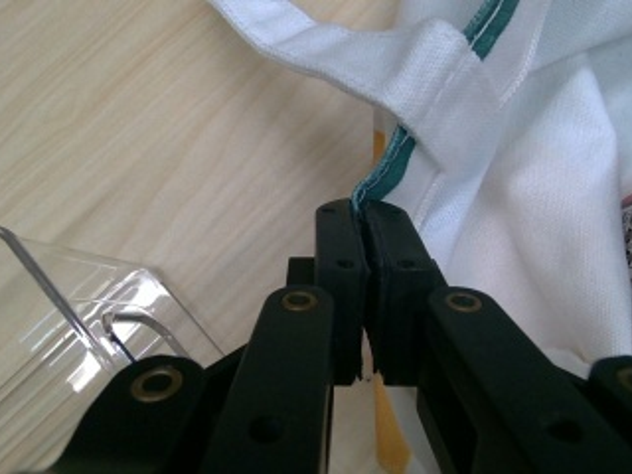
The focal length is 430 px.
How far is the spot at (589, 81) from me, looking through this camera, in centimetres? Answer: 14.8 cm
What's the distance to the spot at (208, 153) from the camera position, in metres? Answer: 0.189 m
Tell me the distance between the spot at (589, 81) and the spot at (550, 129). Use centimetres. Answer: 2.1 cm
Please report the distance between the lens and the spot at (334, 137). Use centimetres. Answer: 18.3 cm
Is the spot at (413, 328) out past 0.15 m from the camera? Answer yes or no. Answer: no
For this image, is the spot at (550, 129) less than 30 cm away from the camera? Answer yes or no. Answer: yes
